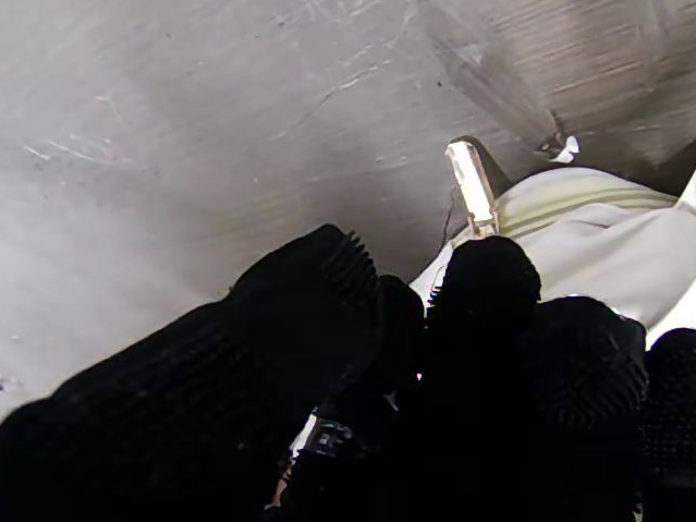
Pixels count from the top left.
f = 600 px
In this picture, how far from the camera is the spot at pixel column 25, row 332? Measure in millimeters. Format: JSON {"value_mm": 441}
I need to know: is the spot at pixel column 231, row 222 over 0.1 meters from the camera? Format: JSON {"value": true}
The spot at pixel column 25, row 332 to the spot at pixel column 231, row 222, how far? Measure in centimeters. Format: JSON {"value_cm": 26.1}
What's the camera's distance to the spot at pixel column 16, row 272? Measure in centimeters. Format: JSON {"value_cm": 36.6}
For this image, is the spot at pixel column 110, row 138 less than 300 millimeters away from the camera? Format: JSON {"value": true}
